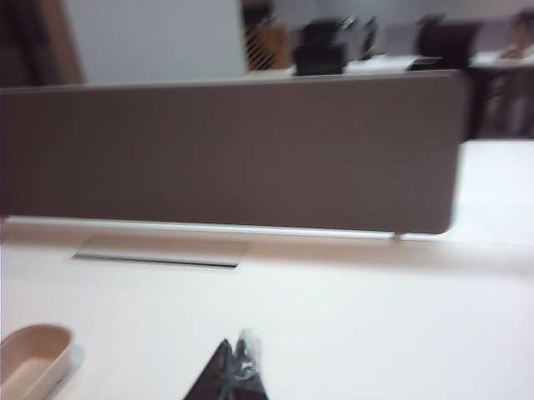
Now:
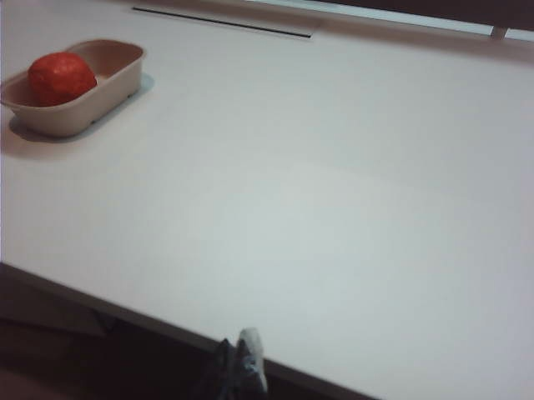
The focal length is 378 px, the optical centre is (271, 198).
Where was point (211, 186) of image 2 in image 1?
out of view
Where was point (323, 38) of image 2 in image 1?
[248, 266]
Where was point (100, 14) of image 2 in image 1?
[42, 269]
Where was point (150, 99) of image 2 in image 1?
[78, 380]
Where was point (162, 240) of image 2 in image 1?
out of view
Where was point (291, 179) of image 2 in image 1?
out of view
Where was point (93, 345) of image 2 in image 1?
out of view
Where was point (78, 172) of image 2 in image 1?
out of view
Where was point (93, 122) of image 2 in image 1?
out of view
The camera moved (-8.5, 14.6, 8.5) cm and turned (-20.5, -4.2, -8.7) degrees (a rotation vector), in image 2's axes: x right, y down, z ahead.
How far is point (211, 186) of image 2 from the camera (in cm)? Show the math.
In image 1: out of view, so can't triangulate
Depth ≈ 40.2 cm
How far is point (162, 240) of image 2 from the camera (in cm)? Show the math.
In image 1: out of view, so can't triangulate
Depth ≈ 34.7 cm
